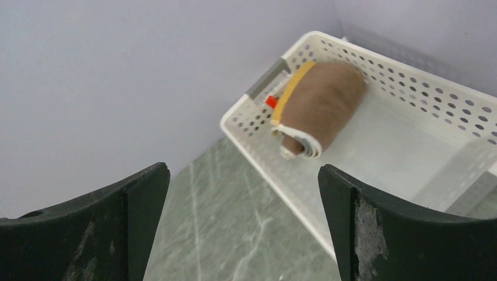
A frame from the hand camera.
At its longest, the brown-tan towel measures roughly 6.1 inches.
The brown-tan towel is roughly 3.9 inches across.
The distance between the lens and the white perforated basket is 12.6 inches.
